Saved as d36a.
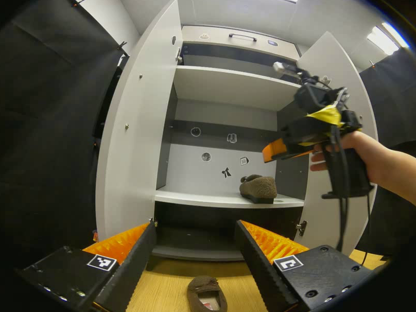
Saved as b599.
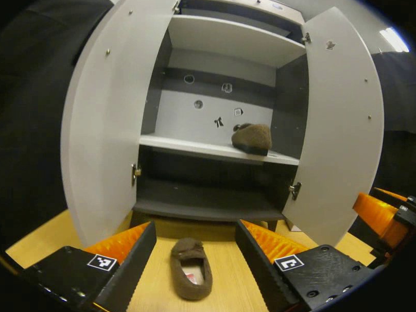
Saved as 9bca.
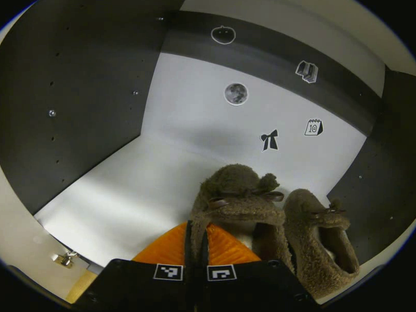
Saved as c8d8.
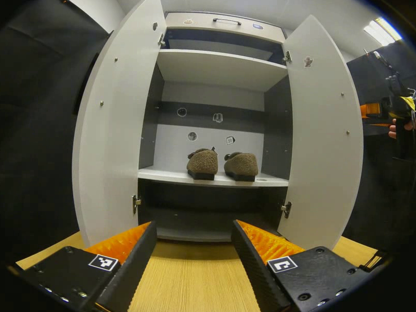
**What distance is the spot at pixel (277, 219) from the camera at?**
approximately 48.5 centimetres

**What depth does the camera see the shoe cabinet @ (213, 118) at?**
approximately 68.5 centimetres

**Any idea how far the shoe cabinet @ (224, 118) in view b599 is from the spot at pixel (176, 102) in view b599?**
approximately 20.9 centimetres

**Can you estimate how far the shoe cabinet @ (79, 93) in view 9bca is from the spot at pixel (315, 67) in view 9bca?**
approximately 33.1 centimetres

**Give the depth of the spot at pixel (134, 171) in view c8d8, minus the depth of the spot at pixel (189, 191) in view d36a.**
-30.5 centimetres

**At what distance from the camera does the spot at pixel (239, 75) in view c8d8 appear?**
approximately 56.9 centimetres

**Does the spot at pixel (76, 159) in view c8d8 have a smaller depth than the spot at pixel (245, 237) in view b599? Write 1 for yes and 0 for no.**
0

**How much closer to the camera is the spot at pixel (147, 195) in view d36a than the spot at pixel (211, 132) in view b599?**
33.3 centimetres

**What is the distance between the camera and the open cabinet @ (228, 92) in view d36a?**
approximately 60.5 centimetres

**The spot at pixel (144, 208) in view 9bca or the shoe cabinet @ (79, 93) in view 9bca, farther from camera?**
the spot at pixel (144, 208) in view 9bca

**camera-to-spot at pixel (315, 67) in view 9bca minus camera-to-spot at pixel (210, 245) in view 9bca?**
approximately 9.4 centimetres

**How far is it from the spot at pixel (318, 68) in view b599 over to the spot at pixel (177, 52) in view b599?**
approximately 54.0 centimetres

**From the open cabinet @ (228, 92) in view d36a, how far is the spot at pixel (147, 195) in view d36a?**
approximately 51.7 centimetres

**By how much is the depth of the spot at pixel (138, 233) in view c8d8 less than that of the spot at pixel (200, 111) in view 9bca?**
16.3 centimetres

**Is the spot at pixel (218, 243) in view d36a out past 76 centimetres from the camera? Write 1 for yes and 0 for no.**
0

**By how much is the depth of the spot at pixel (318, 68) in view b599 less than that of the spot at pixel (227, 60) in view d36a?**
26.7 centimetres

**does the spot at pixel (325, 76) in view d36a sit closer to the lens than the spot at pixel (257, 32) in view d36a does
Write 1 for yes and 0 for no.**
1

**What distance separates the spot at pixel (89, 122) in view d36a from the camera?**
approximately 66.1 centimetres

